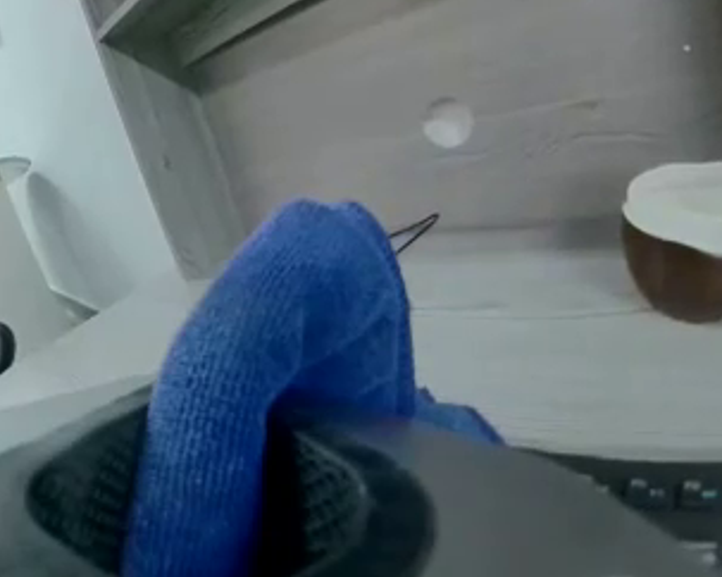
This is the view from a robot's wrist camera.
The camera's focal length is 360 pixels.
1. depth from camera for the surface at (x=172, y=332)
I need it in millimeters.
329 millimeters or so.
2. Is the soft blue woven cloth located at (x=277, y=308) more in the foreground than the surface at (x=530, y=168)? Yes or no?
yes
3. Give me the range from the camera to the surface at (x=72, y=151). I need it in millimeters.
Roughly 760 millimeters.
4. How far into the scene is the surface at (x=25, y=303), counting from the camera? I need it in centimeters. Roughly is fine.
It's roughly 75 centimeters from the lens.
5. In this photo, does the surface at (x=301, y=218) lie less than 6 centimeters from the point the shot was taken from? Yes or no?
no
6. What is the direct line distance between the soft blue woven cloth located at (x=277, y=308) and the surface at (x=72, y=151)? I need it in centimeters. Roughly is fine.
approx 111 centimeters
